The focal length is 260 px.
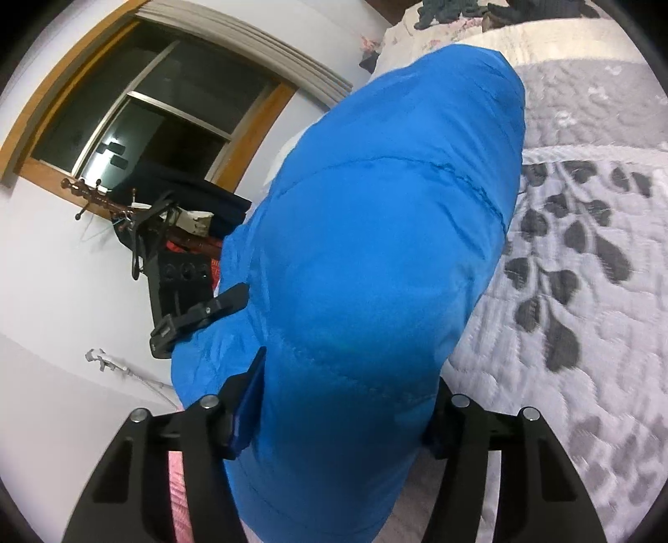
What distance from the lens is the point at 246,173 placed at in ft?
4.77

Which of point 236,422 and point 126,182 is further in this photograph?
point 126,182

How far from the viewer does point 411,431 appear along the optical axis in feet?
0.24

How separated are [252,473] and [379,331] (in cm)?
8.4

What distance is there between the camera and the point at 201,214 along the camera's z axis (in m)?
1.05

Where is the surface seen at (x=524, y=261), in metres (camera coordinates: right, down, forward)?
(0.118, -0.015, 0.128)

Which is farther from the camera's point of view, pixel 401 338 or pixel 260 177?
pixel 260 177

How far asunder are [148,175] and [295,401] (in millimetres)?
1330

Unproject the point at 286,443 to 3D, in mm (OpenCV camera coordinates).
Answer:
(-17, 55, 77)

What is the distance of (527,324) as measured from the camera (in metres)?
0.12

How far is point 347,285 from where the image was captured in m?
0.07

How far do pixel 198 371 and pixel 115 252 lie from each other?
4.658 ft

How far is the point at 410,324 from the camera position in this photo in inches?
2.75

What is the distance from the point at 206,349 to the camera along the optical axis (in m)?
0.12

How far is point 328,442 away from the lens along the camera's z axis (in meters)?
0.07

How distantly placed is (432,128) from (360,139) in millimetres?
28

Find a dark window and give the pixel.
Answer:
(159,117)
